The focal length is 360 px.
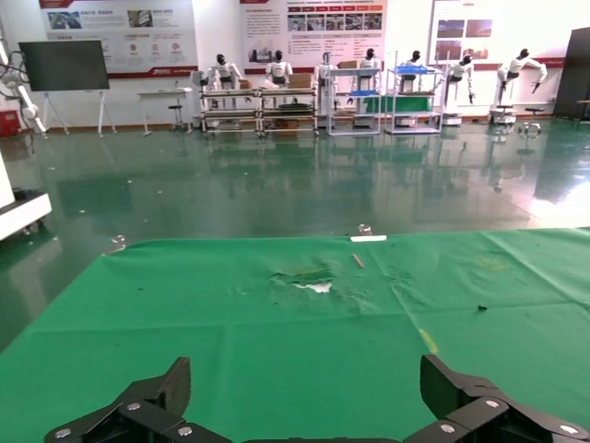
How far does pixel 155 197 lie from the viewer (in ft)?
10.214

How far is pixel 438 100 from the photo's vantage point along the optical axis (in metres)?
5.251

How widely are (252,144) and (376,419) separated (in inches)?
189.05

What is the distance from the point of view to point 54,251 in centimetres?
218.7

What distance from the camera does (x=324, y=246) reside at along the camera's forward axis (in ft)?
2.304

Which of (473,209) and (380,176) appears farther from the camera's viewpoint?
(380,176)

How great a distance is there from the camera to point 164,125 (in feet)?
18.877

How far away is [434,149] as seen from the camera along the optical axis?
4433 mm

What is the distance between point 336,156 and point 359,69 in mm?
1577

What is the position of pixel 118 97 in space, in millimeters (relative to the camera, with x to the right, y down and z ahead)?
(-2679, -1882, 5527)

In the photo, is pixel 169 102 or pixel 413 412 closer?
pixel 413 412

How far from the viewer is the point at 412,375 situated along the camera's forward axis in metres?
0.400

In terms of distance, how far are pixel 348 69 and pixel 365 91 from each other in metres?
0.408

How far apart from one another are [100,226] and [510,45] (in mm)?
6027

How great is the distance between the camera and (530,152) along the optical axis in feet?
13.648

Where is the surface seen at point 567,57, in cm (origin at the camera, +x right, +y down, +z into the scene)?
(415.1, -244.4, 540.4)

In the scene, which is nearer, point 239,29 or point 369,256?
point 369,256

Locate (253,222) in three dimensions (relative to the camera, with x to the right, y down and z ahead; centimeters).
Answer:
(-27.6, 2.3, 260.2)

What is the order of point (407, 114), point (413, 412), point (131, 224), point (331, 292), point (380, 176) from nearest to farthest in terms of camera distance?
point (413, 412) → point (331, 292) → point (131, 224) → point (380, 176) → point (407, 114)

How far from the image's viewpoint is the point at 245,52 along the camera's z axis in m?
5.395

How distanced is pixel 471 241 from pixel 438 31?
5714mm

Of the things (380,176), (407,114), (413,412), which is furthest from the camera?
(407,114)

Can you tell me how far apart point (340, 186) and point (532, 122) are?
4.226 m
